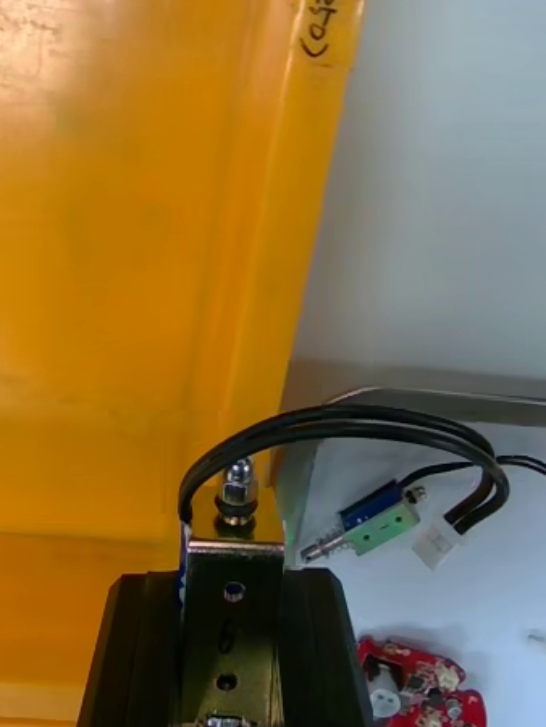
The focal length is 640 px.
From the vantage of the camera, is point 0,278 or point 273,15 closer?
point 273,15

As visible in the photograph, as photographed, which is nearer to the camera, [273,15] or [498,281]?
[273,15]

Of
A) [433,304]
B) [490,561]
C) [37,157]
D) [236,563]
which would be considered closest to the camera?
[236,563]

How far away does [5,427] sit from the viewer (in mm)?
241

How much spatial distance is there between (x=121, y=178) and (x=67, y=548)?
0.150m

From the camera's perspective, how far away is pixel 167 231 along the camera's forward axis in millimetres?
220

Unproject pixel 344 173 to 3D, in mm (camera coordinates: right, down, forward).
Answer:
(26, -68, 223)

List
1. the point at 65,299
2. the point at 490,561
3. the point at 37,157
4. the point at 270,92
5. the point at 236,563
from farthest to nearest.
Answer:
the point at 490,561, the point at 65,299, the point at 37,157, the point at 270,92, the point at 236,563

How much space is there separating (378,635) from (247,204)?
225 millimetres

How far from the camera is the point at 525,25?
21.1cm

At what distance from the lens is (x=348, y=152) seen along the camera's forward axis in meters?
0.220

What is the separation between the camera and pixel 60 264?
0.219 metres

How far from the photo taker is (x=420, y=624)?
312 mm

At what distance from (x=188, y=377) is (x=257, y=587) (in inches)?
6.05

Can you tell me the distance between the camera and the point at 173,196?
0.215 meters

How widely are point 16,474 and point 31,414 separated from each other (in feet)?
0.089

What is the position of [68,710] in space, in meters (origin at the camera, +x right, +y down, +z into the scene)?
(-0.066, 0.111, 0.212)

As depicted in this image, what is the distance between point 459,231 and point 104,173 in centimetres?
13.2

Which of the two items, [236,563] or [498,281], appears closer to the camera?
[236,563]

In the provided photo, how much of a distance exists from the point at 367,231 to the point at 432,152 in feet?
0.118

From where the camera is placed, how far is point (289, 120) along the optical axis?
0.148 metres

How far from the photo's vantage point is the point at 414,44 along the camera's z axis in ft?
0.683

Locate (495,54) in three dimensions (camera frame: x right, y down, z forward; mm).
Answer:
(77, -107, 213)
